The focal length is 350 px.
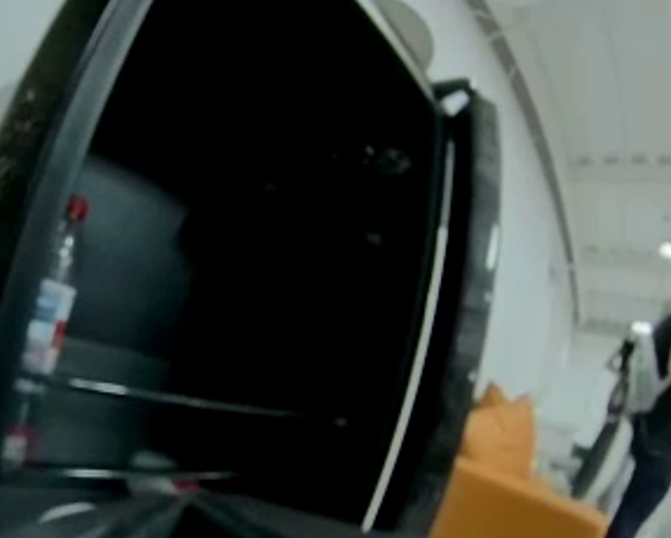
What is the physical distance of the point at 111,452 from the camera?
36.4 centimetres

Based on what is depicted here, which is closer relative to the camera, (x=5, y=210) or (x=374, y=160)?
(x=5, y=210)

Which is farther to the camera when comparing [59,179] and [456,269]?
[456,269]

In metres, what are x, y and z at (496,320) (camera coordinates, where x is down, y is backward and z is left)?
(0.238, -1.865, -0.818)

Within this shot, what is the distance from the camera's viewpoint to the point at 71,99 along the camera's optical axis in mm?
100

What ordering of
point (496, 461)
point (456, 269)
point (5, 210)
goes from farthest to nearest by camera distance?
point (496, 461) → point (456, 269) → point (5, 210)

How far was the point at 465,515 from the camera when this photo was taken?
1.051 meters

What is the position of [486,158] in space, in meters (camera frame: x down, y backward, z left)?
(-0.116, -0.397, -0.164)

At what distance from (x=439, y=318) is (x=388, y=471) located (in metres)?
0.154

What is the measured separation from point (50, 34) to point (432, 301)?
1.192ft

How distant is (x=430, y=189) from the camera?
15.61 inches

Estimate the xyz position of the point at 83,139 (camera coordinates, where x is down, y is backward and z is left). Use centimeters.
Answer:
(-5.2, -10.5, 8.7)

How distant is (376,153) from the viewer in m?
0.404

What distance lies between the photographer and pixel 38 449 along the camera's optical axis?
0.281 meters

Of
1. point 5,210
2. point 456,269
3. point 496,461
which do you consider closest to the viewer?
point 5,210

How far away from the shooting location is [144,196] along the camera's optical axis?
0.422 metres

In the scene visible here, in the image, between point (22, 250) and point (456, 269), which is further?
point (456, 269)

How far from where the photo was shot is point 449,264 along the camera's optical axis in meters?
0.379

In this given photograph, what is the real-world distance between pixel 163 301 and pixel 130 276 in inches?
2.41

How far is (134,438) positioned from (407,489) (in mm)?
354

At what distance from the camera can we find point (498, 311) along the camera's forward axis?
1892mm

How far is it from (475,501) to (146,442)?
3.601 ft

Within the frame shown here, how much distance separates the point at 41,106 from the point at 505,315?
2.200m
